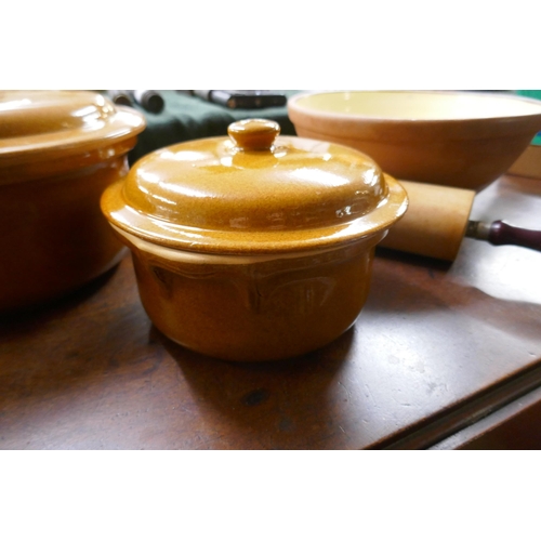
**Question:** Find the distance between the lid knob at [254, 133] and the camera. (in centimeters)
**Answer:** 40.2cm.

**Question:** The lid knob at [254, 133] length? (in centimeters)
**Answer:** 3.3cm.

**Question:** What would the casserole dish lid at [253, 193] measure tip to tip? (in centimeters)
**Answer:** 18.0cm.

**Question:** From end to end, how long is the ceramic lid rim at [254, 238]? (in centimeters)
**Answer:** 16.6cm.

